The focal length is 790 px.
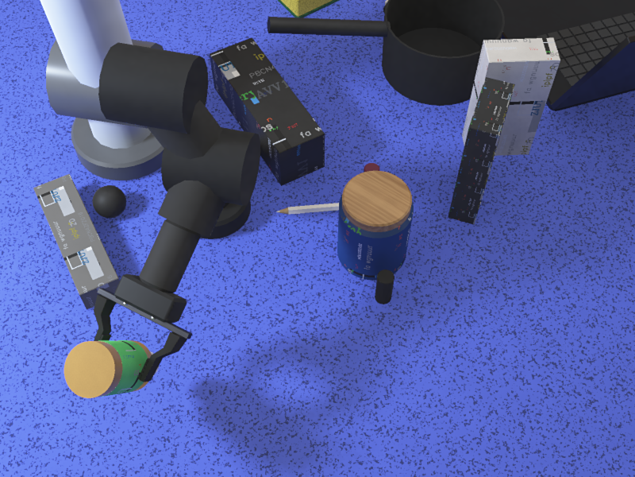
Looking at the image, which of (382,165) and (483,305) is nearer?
(483,305)

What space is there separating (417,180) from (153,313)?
0.45m

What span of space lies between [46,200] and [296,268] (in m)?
0.33

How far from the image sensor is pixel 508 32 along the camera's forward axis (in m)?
1.23

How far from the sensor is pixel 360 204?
91.1 centimetres

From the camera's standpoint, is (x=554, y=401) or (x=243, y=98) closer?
(x=554, y=401)

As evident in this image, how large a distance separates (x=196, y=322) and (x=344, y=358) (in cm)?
18.4

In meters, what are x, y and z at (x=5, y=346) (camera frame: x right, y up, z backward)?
(-0.370, -0.128, -0.944)

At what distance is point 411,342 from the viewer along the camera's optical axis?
3.105 feet

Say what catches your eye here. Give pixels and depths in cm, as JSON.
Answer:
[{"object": "ball", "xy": [109, 201], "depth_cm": 101.5}, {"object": "pencil", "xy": [310, 208], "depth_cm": 104.3}, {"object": "box", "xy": [77, 238], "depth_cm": 98.5}]

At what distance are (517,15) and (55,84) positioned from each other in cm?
71.1

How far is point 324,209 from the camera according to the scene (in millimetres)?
1046

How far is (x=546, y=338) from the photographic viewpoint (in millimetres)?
949

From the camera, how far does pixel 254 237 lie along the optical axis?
1.03 metres

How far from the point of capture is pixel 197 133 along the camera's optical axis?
0.76 metres

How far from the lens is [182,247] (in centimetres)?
79.0

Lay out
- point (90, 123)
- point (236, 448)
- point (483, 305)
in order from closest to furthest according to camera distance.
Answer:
1. point (236, 448)
2. point (483, 305)
3. point (90, 123)

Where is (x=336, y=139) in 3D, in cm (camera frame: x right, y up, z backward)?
(2.7, 14.0, -112.3)
